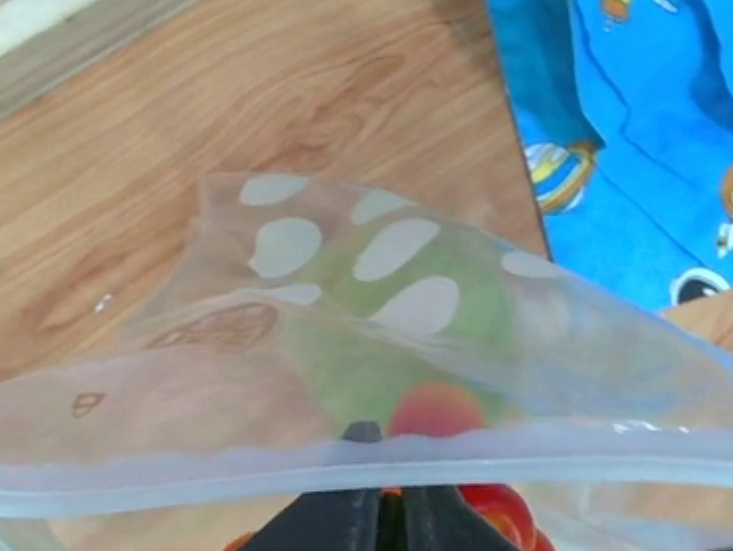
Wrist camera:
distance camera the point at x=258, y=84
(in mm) approx. 365 millimetres
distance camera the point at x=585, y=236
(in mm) approx. 392 millimetres
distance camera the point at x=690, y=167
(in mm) approx. 400 millimetres
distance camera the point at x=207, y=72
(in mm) approx. 361 millimetres
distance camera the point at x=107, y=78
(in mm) approx. 351 millimetres
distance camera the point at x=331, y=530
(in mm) approx. 93 millimetres
